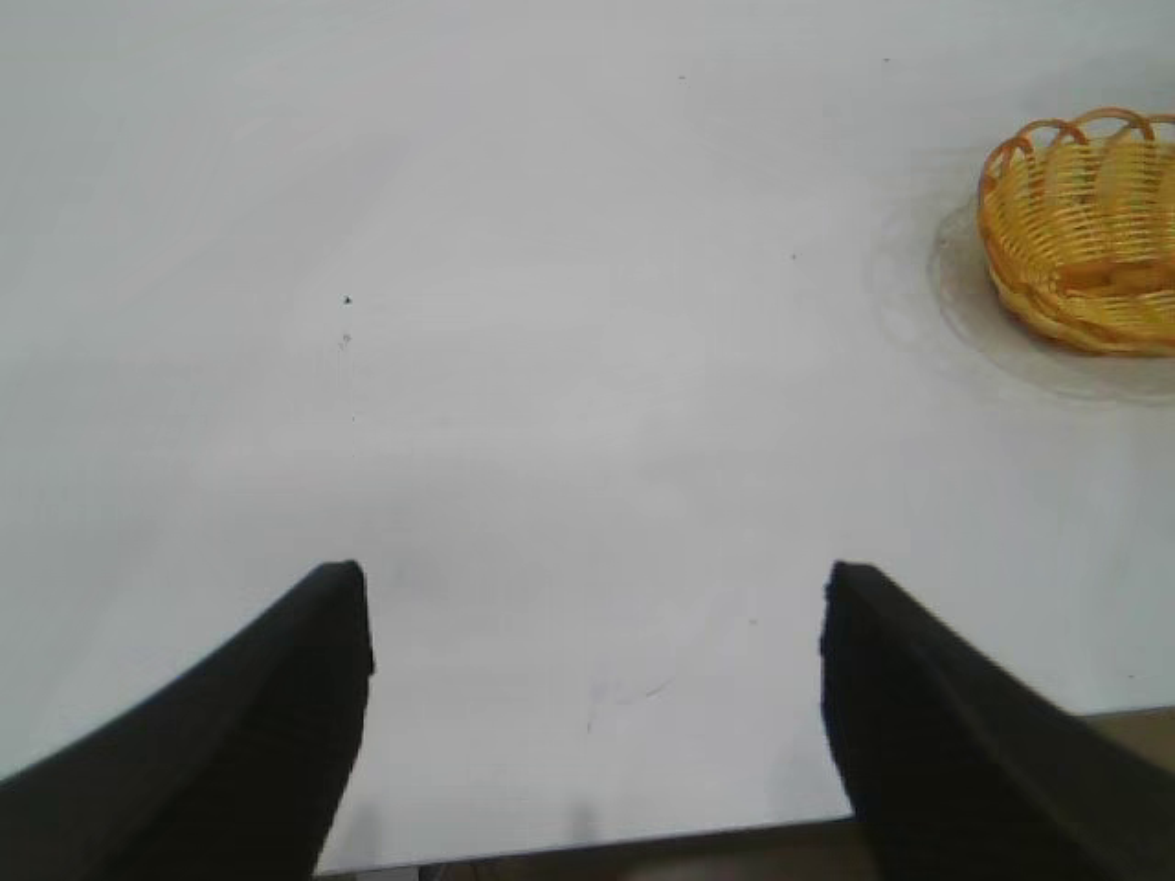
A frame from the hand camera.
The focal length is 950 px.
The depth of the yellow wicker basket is 405 millimetres.
